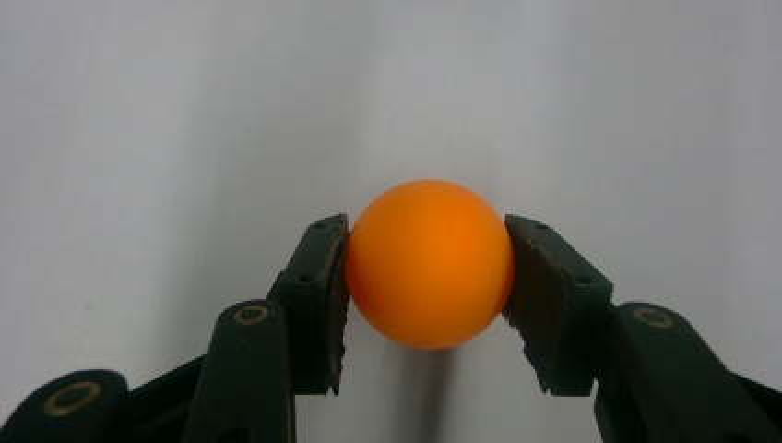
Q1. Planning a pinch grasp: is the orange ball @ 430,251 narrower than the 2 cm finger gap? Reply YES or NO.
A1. NO.

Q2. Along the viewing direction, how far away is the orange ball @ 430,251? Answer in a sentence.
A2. The z-distance from the camera to the orange ball @ 430,251 is 75 mm.

